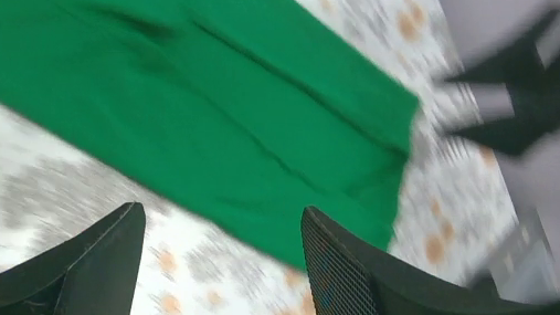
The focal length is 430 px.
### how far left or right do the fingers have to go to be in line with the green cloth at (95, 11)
10.2 cm to the left.

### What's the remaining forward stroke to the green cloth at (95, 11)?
22.9 cm.

